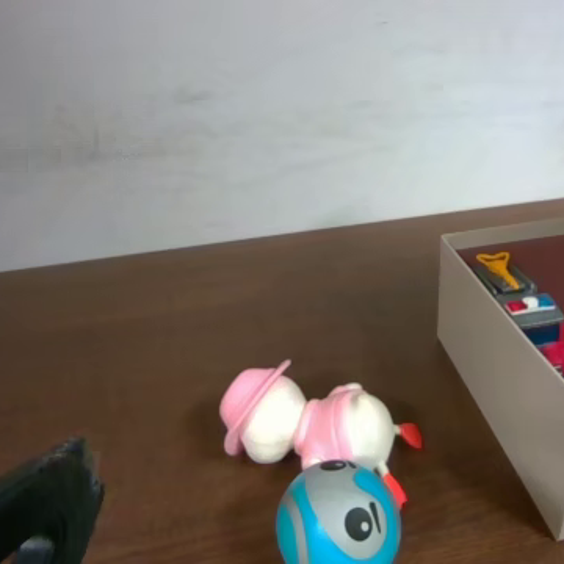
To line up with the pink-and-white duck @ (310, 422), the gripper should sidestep left.
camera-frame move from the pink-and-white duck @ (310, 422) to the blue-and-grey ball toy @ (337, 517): 2 cm to the right, 2 cm down and 8 cm back
